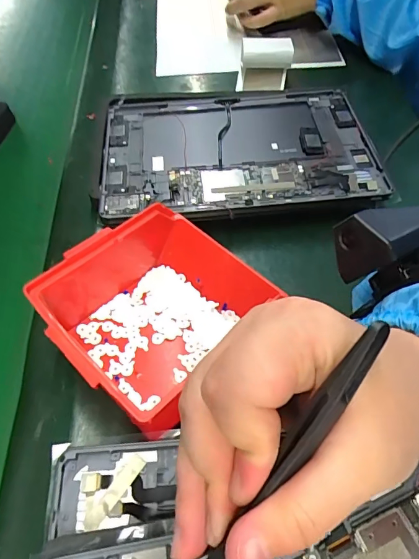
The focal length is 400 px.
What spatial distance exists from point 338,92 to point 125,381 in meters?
0.367

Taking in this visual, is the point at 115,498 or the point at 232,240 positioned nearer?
the point at 115,498

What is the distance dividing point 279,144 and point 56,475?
333 mm

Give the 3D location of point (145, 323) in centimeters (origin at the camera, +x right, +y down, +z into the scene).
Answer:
(-4.9, 3.4, 30.8)

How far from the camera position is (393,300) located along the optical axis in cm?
19.3

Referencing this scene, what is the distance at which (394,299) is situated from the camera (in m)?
0.194

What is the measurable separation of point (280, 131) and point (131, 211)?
17.5 cm

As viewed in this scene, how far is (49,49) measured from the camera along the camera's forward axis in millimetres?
570

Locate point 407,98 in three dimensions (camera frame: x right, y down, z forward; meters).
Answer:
(0.248, -0.226, 0.506)

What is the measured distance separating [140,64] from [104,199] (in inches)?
10.35

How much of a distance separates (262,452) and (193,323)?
190 millimetres

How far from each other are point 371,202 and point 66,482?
0.305 meters

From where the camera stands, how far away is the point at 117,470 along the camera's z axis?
0.693 feet

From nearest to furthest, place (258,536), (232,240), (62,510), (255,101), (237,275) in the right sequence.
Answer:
1. (258,536)
2. (62,510)
3. (237,275)
4. (232,240)
5. (255,101)

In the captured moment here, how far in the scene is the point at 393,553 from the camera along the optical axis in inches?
5.54

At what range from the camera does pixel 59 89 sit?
51.4 centimetres

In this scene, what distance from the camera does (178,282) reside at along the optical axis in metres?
0.331

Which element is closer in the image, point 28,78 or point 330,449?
point 330,449

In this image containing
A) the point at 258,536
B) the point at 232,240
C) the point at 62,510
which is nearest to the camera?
the point at 258,536

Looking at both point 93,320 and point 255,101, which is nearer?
point 93,320

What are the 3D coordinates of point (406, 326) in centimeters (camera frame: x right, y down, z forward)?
(8.6, 2.1, 17.6)

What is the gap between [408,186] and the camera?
0.501 m

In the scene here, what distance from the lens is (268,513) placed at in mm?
118
